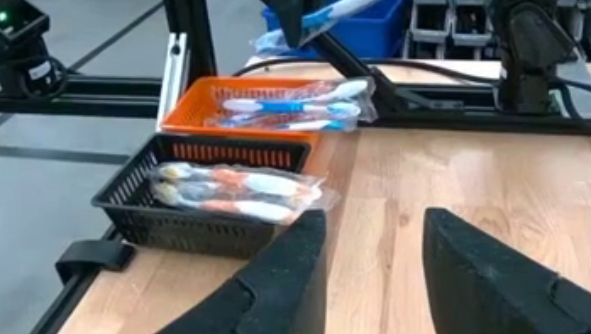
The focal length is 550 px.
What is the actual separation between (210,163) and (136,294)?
0.458 ft

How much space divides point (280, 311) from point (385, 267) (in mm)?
373

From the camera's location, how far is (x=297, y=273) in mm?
76

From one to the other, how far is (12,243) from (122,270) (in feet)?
5.211

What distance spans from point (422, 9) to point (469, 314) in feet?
7.491

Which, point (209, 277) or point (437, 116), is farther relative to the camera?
point (437, 116)

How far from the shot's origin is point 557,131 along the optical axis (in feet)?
1.832

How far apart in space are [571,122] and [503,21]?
134mm

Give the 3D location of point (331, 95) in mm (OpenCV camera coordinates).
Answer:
(33, -66, 499)

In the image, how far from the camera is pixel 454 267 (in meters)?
0.085

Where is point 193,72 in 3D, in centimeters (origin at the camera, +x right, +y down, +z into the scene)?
(-11.3, -10.6, 60.8)

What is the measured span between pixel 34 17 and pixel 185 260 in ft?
1.320

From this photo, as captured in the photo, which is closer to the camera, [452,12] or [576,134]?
[576,134]

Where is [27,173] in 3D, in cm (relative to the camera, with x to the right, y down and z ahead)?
(-104.4, 2.4, 217.3)

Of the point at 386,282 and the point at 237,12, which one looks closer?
the point at 386,282

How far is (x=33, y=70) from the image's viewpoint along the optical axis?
67.7 cm

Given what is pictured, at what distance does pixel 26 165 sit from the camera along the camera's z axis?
222.2cm

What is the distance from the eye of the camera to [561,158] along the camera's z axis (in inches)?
20.69

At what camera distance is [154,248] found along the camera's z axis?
18.42 inches

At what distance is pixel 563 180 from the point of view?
49.7 centimetres

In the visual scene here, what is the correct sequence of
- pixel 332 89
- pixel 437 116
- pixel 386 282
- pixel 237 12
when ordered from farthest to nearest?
pixel 237 12
pixel 437 116
pixel 332 89
pixel 386 282

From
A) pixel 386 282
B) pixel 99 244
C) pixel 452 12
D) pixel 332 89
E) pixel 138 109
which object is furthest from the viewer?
pixel 452 12

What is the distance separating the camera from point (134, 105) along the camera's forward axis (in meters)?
0.658
